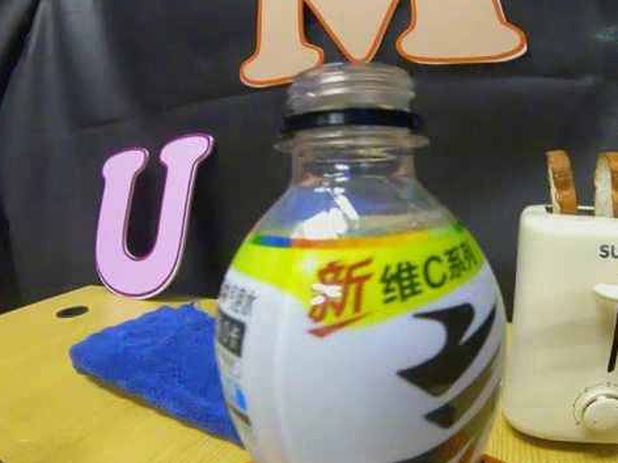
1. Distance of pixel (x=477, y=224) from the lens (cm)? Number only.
46.9
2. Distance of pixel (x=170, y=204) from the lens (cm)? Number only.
68.6
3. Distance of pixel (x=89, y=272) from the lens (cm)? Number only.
83.3
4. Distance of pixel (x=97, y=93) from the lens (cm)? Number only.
78.7
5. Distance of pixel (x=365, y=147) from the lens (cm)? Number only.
8.1
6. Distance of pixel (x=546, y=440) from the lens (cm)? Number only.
22.0
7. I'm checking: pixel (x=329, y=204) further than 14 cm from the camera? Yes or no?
no
